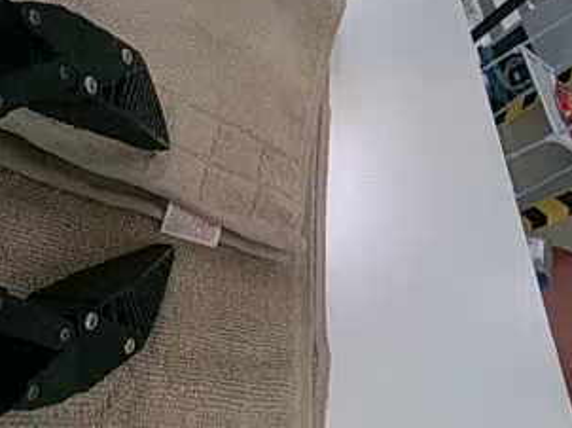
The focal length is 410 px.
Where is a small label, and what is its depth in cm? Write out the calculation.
Pixel: (192, 228)
Endpoints: (163, 216), (221, 236)
Apparent size = √((221 − 163)² + (236 − 216)²) = 61 px
Real size ≈ 3.0 cm
Depth = focal length × real size ÷ apparent size = 410 × 3.0 ÷ 61 = 20.2 cm
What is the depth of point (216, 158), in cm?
22.8
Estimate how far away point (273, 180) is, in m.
0.245
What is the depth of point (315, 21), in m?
0.332
